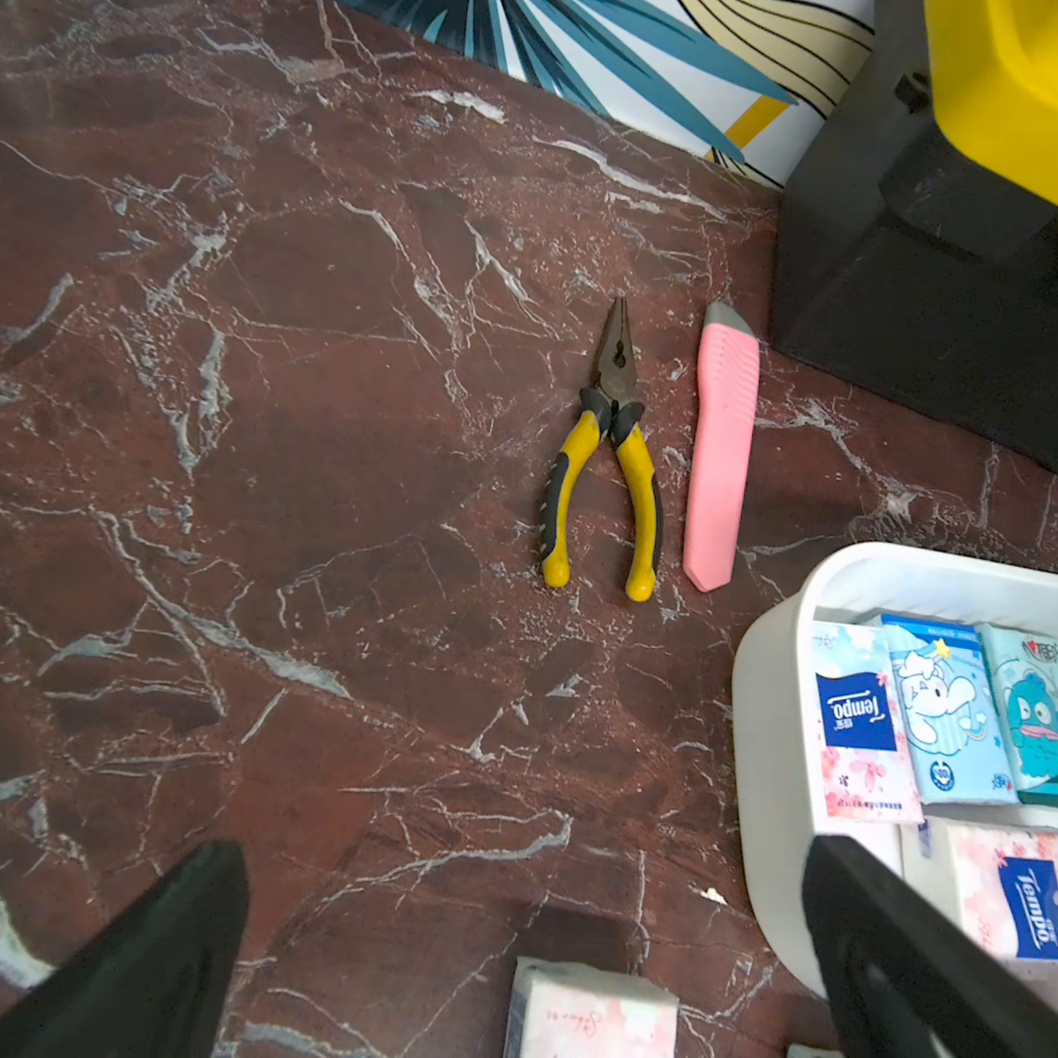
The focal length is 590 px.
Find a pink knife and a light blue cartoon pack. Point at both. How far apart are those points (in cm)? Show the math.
Pink knife: at (728, 358), depth ≈ 32.0 cm
Light blue cartoon pack: at (957, 747), depth ≈ 25.2 cm
Gap across the image ≈ 18.8 cm
Depth gap = 32.0 - 25.2 = 6.8 cm
Total distance = √(gap across the image² + depth gap²) = √(18.8² + 6.8²) = 20.0 cm
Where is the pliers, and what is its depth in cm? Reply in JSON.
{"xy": [610, 402], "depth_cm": 29.5}
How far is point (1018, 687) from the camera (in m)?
0.271
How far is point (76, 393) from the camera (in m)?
0.240
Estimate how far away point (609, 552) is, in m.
0.278
